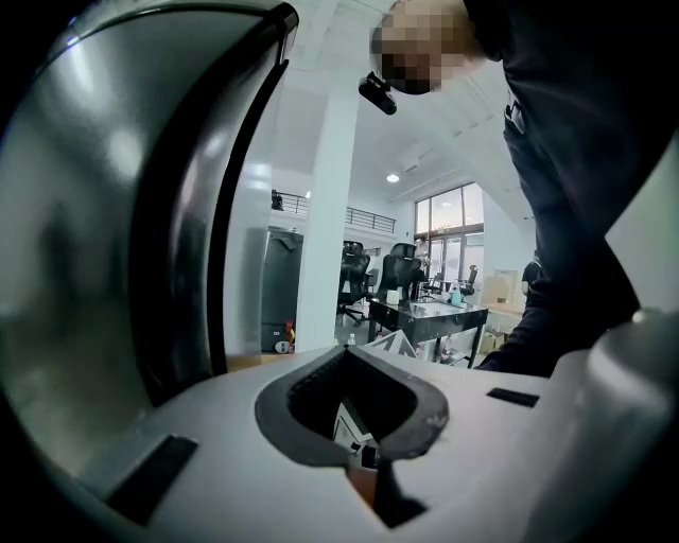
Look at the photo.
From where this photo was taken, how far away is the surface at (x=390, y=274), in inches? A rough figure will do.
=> 71 in.
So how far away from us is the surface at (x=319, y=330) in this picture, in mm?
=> 947 mm.
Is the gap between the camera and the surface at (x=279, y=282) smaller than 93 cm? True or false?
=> False.
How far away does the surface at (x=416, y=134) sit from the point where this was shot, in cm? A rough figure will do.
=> 147 cm.
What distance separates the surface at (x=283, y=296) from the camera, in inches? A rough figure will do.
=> 50 in.
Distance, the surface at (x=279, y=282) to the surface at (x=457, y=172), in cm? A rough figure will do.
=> 662 cm.
